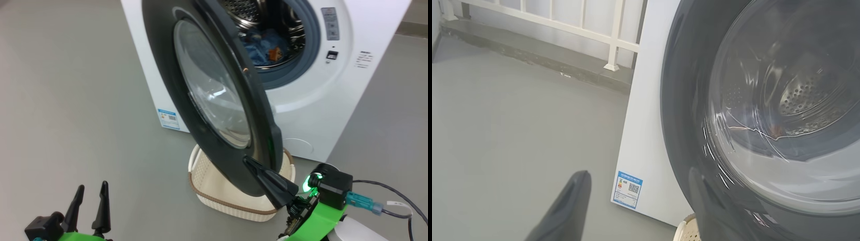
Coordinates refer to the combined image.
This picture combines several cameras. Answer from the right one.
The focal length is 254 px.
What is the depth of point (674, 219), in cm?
63.9
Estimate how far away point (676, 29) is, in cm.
40.6
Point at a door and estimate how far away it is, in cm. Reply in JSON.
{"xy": [834, 88], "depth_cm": 43.4}
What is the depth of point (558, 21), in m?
1.229
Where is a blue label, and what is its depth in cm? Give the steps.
Pixel: (628, 189)
Opposite edges: (614, 187), (639, 193)
Size in pixels = √((639 − 614)² + (193 − 187)²) = 26 px
True size ≈ 6.6 cm
Distance from the camera = focal length × true size / size in pixels = 254 × 6.6 / 26 = 64.5 cm
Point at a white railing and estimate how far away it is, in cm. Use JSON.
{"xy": [552, 21], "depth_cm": 123.1}
